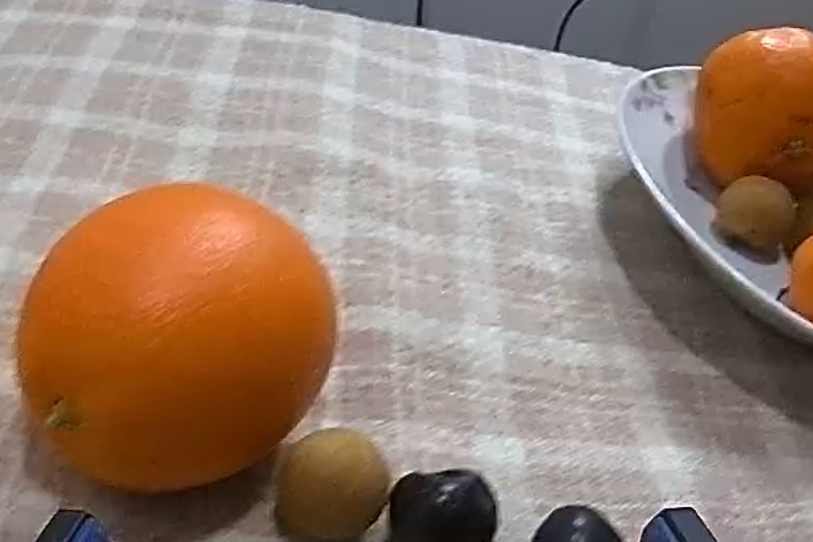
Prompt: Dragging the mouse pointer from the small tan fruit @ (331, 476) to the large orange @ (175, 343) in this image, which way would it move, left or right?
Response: left

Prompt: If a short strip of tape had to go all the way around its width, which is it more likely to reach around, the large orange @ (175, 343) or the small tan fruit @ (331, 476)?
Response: the small tan fruit

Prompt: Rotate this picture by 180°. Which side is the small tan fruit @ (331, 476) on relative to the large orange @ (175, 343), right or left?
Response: left

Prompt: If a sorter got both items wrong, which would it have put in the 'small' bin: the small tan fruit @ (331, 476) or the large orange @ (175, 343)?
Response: the large orange

